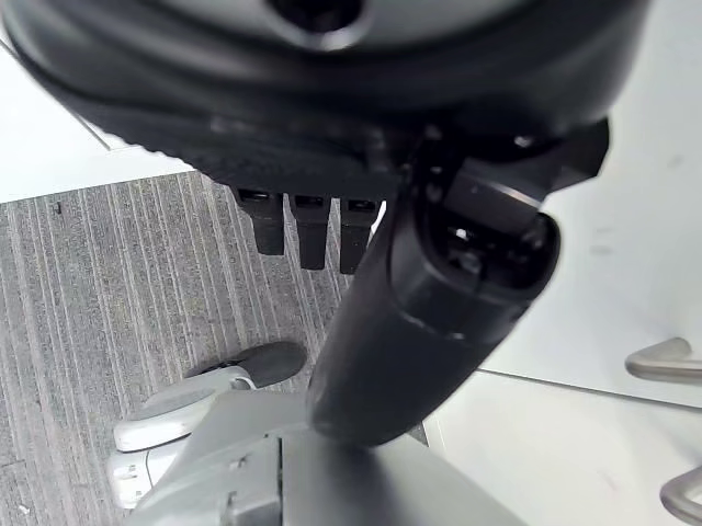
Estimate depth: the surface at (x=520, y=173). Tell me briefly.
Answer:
Measured from the camera, the surface at (x=520, y=173) is 5.0 centimetres away.
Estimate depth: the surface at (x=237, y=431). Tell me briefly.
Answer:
Measured from the camera, the surface at (x=237, y=431) is 12.0 centimetres away.
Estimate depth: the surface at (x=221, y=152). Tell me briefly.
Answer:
Measured from the camera, the surface at (x=221, y=152) is 5.7 centimetres away.
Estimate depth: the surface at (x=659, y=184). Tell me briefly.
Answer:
Measured from the camera, the surface at (x=659, y=184) is 12.3 centimetres away.
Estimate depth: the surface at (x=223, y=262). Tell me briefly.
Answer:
Measured from the camera, the surface at (x=223, y=262) is 61.8 centimetres away.
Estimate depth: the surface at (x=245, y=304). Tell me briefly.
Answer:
Measured from the camera, the surface at (x=245, y=304) is 61.5 centimetres away.
